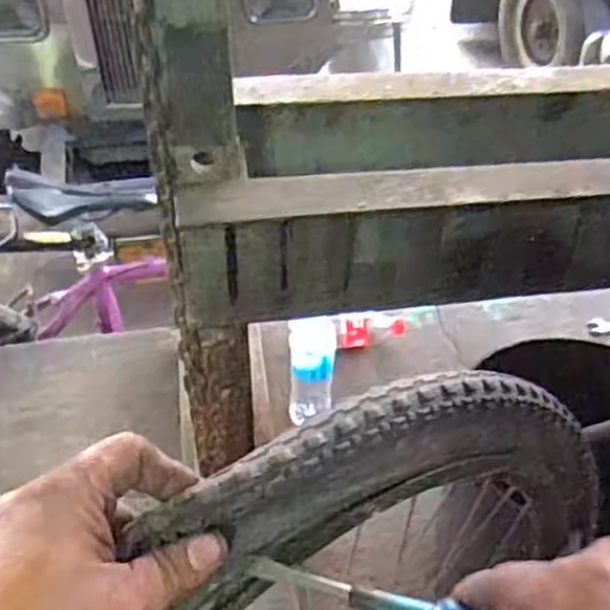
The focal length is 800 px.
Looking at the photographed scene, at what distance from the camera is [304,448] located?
402 mm

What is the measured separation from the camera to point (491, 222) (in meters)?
0.825

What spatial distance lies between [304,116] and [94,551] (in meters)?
0.638

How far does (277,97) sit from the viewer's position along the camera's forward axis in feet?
2.913

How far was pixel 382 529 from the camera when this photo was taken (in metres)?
1.038

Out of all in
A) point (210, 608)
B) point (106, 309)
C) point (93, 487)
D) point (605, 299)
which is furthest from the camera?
point (106, 309)

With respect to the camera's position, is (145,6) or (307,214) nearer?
(145,6)

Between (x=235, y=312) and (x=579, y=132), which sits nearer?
(x=235, y=312)

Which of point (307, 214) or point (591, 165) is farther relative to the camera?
point (591, 165)

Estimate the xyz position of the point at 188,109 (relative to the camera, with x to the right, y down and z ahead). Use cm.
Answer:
(-9.9, -16.9, 70.5)

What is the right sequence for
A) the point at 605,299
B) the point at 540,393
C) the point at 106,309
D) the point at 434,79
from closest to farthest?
the point at 540,393
the point at 434,79
the point at 605,299
the point at 106,309

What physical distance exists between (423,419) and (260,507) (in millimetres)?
109

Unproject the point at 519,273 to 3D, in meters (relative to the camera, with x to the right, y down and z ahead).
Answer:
(0.234, -0.035, 0.856)

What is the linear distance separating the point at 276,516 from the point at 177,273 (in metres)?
0.402

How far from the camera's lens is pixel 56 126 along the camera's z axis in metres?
2.415

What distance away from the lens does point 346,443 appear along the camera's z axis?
40.8 cm

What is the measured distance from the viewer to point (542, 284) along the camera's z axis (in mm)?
869

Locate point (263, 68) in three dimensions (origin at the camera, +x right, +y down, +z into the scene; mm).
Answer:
(-121, -727, 2490)

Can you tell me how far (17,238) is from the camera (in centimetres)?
148.5

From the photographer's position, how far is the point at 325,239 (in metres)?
0.745

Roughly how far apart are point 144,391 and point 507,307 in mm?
653

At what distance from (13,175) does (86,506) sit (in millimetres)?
1223

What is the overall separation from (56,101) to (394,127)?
173.7 cm
